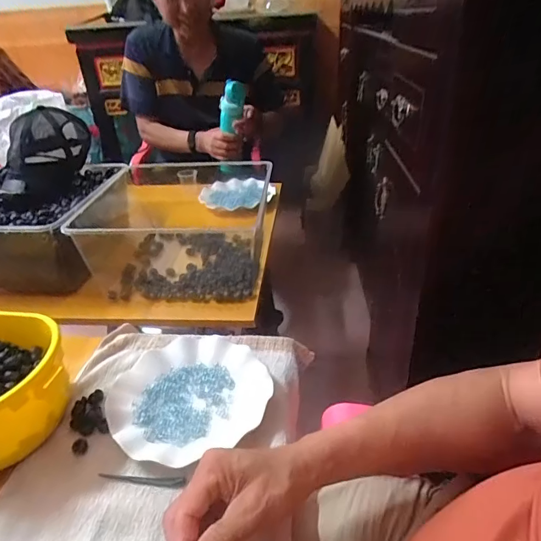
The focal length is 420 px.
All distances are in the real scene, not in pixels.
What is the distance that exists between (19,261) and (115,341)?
34.9 centimetres

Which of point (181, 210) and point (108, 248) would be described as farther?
point (181, 210)

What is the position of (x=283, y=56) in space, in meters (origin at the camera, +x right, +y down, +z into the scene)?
(0.049, -0.812, 1.599)

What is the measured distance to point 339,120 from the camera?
1.66 metres

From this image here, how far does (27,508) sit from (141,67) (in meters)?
1.20

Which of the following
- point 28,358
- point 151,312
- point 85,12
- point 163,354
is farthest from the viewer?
point 85,12

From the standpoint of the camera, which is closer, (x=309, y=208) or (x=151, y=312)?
(x=151, y=312)

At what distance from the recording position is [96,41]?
1513 mm

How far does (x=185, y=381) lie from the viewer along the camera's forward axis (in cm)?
53.0

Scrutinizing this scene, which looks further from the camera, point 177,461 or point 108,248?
point 108,248

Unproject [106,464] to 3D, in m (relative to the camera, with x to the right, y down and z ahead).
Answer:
(-0.175, 0.207, 0.449)

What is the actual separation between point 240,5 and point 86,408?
6.720 ft

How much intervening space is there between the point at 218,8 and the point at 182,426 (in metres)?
1.72

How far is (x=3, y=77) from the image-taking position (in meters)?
1.75

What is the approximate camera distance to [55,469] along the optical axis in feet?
1.47

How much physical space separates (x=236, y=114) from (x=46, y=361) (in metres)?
0.89

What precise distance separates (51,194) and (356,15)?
1.15m

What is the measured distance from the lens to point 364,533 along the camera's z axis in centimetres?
42.5

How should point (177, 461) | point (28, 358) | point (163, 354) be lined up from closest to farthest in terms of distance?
point (177, 461)
point (28, 358)
point (163, 354)

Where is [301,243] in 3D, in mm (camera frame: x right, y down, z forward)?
(137, -120, 1863)

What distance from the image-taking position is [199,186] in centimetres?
112.0

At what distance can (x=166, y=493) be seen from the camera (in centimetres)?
41.6

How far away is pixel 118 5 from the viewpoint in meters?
1.59
